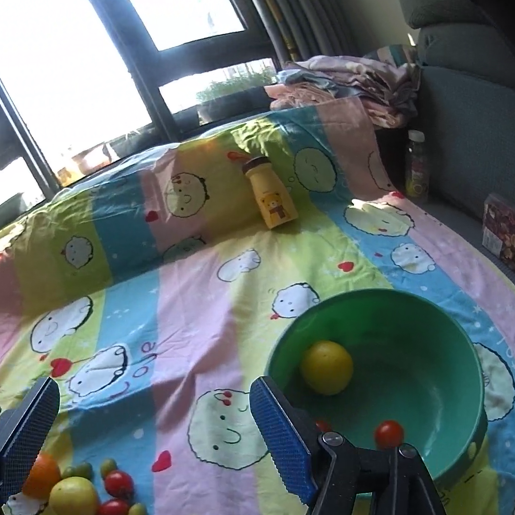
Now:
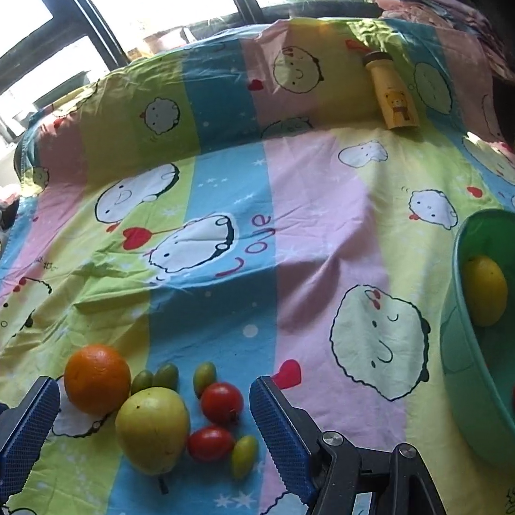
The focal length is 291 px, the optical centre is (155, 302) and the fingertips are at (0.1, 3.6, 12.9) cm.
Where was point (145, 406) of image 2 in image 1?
[64, 487]
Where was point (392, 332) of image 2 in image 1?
[242, 420]
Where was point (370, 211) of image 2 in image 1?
[230, 325]
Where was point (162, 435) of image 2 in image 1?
[77, 504]
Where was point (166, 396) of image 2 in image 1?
[79, 481]
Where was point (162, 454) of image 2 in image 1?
out of view
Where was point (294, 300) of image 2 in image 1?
[165, 409]
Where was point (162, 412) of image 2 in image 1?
[75, 490]
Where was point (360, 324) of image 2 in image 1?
[205, 421]
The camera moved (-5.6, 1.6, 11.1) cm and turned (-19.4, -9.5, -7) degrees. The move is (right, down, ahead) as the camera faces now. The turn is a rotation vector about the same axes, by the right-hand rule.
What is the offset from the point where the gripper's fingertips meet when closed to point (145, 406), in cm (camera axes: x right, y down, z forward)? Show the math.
In image 1: (64, 487)
Lens distortion: too large to triangulate
Estimated depth ≈ 18.5 cm
Right of the camera ≈ -0.7 cm
Down from the camera ≈ 6.9 cm
Offset = (right, down, depth) - fingertips = (-0.7, 6.9, 18.5) - (0.1, 3.6, 12.9) = (-0.8, 3.3, 5.6) cm
Between the fingers? no
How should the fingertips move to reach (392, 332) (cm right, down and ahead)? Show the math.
In image 1: (242, 420)
Lens distortion: too large to triangulate
Estimated depth ≈ 16.4 cm
Right of the camera ≈ 17.8 cm
Down from the camera ≈ 2.3 cm
Offset = (right, down, depth) - fingertips = (17.8, 2.3, 16.4) - (0.1, 3.6, 12.9) = (17.7, -1.3, 3.5) cm
Between the fingers? no
